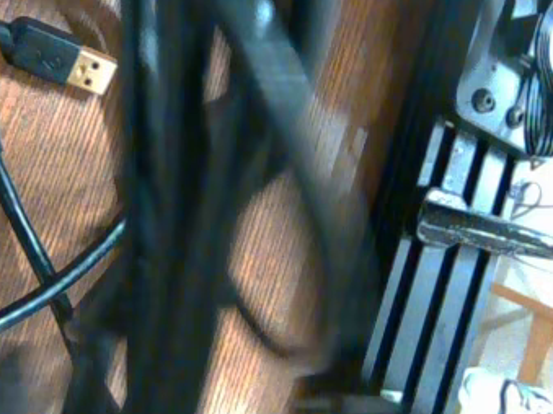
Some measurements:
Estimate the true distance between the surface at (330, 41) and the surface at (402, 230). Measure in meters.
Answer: About 0.080 meters.
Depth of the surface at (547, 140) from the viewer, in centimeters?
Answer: About 24.0 centimeters.
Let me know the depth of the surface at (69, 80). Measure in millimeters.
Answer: About 157 millimeters.
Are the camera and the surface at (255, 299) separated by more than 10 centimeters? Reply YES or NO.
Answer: YES.
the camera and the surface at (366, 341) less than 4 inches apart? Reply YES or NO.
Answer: NO.
